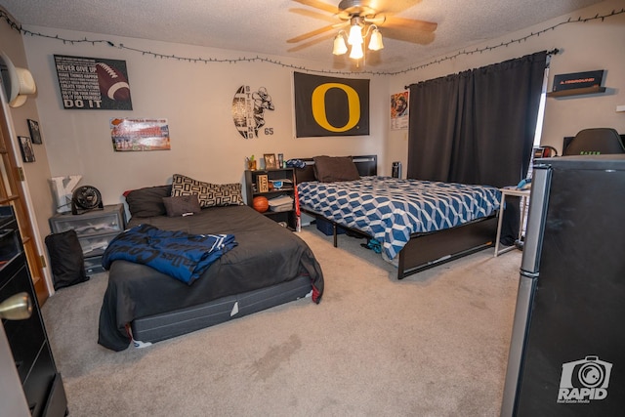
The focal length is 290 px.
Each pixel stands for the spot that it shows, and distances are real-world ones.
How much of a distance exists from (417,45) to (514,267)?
2.79 m

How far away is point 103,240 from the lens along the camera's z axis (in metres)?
2.95

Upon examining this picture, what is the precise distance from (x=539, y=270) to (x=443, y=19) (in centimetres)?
297

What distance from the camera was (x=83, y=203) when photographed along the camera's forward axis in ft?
9.57

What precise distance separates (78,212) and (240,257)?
2.08 meters

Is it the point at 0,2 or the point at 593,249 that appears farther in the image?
the point at 0,2

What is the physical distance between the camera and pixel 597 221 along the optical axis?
0.70 meters

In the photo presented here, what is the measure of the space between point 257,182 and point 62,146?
2.09 metres

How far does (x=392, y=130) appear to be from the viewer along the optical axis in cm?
490

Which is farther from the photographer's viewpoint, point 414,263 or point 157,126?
point 157,126

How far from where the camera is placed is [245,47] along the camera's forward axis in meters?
3.57

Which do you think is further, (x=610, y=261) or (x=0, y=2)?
(x=0, y=2)

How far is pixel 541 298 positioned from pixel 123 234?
8.51ft

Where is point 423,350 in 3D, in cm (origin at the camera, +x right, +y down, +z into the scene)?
(67, 86, 173)

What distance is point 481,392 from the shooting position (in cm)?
143

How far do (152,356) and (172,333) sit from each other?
168 millimetres

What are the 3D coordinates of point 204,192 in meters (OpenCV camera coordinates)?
(-1.28, -0.19, 3.39)

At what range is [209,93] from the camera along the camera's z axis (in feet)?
11.8

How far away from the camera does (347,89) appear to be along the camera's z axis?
4.50 metres

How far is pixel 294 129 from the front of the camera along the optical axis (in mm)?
4246

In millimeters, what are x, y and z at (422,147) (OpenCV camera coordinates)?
(1651, -910, 4301)

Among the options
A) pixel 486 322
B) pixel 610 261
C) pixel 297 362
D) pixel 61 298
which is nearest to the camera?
pixel 610 261

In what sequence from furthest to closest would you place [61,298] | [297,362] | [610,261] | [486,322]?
1. [61,298]
2. [486,322]
3. [297,362]
4. [610,261]
